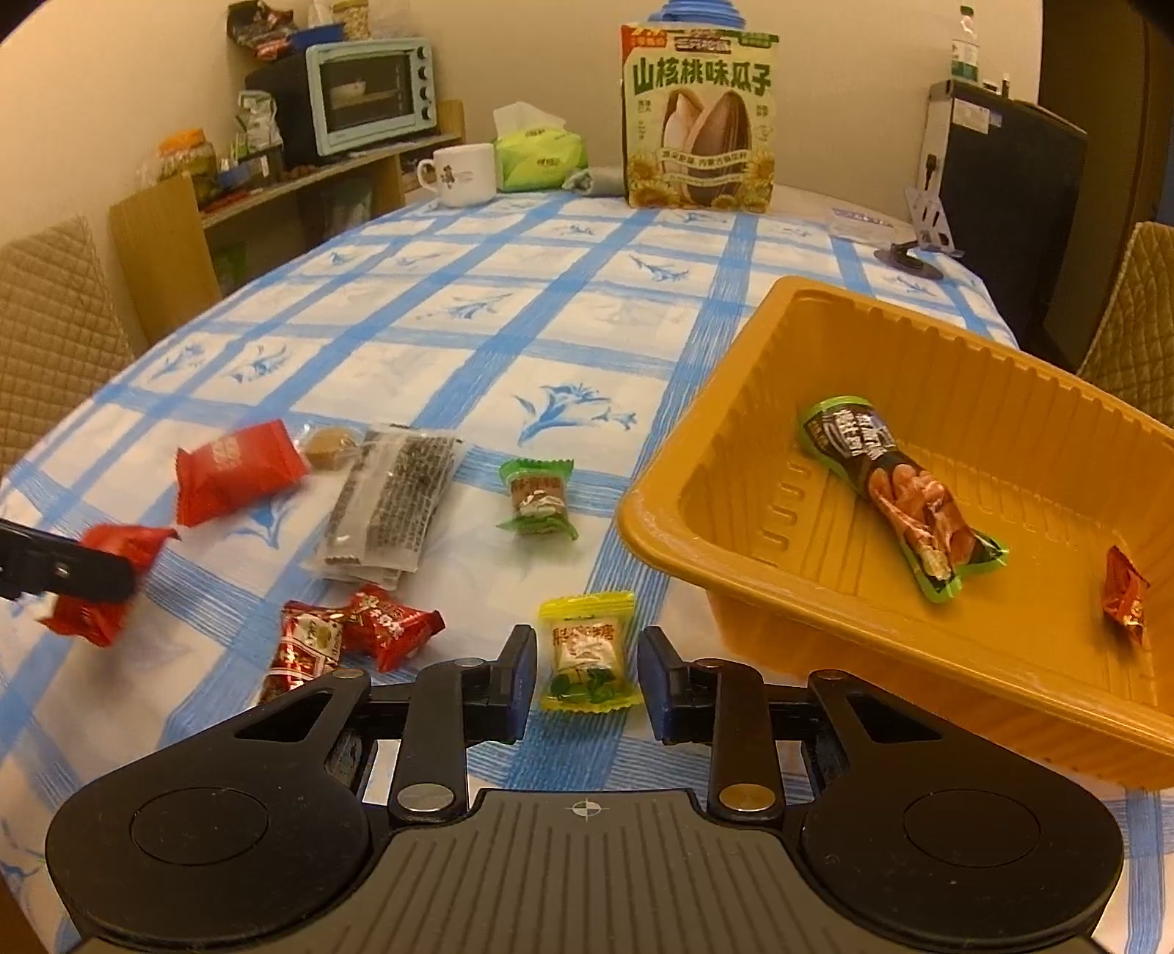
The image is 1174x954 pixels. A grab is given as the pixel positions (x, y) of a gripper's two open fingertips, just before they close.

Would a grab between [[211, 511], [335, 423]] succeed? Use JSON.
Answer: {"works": false, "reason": "finger_hits_object"}

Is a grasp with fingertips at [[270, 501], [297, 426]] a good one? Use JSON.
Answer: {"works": true}

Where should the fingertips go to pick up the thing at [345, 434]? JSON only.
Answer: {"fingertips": [[245, 522], [299, 418]]}

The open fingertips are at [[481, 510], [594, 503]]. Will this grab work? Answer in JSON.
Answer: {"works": true}

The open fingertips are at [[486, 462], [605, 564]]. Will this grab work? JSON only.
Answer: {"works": false, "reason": "blocked"}

